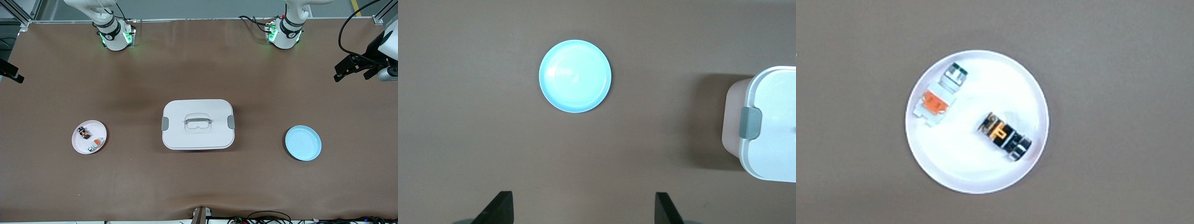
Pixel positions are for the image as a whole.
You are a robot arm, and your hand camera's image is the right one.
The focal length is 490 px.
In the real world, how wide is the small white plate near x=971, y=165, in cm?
19
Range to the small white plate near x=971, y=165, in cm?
65
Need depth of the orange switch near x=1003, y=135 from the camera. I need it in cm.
62
